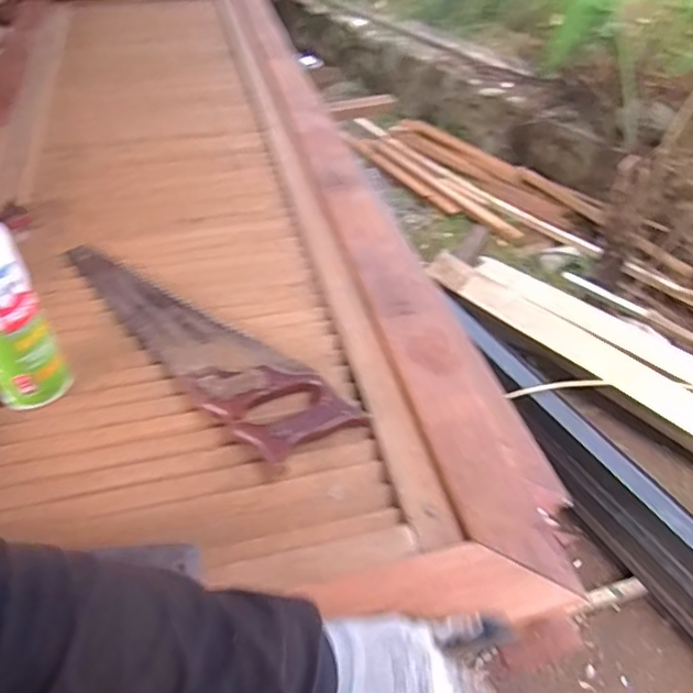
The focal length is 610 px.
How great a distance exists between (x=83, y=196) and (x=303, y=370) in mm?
501

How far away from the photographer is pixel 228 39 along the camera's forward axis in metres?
1.382

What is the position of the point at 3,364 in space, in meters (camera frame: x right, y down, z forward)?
(-0.316, 0.017, 0.567)

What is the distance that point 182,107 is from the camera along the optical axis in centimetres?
114.4

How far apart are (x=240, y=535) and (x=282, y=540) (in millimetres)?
37

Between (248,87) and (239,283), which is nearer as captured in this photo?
(239,283)

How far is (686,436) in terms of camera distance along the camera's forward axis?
225.3 cm

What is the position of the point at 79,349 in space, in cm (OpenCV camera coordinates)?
(-29.5, 0.3, 67.9)

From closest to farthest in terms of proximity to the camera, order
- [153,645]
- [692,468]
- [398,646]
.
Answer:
[153,645], [398,646], [692,468]

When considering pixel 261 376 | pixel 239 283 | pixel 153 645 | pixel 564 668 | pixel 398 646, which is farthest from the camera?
pixel 564 668

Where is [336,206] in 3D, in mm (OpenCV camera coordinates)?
(-15, -196, 857)

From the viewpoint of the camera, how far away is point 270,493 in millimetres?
549

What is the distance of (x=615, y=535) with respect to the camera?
1929 mm

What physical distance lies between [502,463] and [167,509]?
298 millimetres

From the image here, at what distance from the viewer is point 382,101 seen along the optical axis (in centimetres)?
208.0

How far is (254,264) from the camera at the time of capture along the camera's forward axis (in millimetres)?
797

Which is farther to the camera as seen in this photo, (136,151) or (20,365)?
(136,151)

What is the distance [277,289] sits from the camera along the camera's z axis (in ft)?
2.486

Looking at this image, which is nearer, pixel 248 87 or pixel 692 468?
pixel 248 87

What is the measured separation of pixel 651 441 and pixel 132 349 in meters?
2.315

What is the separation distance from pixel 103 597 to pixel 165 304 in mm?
450

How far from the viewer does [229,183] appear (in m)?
0.943

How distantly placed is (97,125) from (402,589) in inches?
37.74
